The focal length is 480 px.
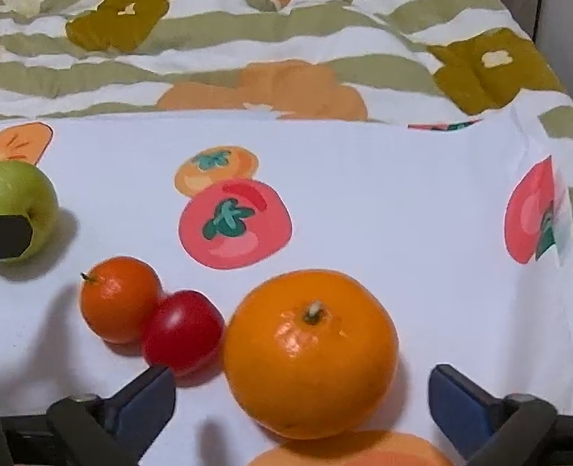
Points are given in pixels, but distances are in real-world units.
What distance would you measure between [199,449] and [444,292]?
0.126 meters

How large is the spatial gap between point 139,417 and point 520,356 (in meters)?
0.137

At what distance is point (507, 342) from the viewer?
18.7 centimetres

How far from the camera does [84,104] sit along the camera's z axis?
0.688 metres

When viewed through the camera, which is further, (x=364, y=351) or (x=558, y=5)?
(x=558, y=5)

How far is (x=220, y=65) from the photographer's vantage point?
2.326 ft

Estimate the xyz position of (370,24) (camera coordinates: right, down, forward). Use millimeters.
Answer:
(129, -326, 709)

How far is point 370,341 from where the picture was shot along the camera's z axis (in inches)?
6.00

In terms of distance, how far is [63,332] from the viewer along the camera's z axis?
0.685ft

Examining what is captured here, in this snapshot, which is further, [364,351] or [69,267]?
[69,267]

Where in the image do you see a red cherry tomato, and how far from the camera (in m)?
(184, 333), 0.182 m

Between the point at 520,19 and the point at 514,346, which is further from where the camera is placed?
the point at 520,19

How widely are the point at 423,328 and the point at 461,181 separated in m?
0.100

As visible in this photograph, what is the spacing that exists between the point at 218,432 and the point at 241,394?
29 millimetres

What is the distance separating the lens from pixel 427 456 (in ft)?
0.534

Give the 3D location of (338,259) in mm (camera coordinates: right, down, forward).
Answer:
(24, 13, 230)

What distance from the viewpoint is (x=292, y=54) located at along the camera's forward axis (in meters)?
0.702

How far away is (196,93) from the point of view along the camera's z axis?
2.169 ft
